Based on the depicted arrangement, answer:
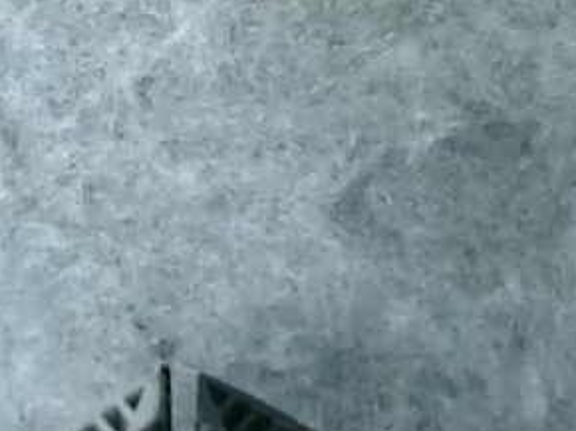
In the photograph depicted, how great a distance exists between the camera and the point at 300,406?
0.145m

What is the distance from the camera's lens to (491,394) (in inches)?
5.70

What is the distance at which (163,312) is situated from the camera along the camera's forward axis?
0.489 ft

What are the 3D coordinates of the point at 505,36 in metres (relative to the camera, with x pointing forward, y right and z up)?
(0.161, 0.038, 0.032)

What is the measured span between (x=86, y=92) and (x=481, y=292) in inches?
3.04

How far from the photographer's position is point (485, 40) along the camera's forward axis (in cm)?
16.1

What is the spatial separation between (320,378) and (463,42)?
6.4 cm

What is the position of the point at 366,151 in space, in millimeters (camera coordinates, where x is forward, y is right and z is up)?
(156, 14, 11)

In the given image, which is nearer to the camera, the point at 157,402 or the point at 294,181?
the point at 157,402

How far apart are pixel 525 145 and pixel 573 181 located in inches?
0.40

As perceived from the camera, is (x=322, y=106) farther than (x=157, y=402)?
Yes

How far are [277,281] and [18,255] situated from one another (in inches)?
1.74

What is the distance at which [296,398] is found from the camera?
14.5cm

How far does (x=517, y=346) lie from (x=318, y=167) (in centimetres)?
4.5

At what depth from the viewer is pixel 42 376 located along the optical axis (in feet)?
0.481

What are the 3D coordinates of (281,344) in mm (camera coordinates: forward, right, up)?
(147, -1, -21)

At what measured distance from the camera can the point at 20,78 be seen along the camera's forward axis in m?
0.161

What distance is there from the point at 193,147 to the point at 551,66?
0.064m

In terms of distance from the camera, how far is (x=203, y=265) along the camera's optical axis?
151mm

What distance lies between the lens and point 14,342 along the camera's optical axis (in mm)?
148
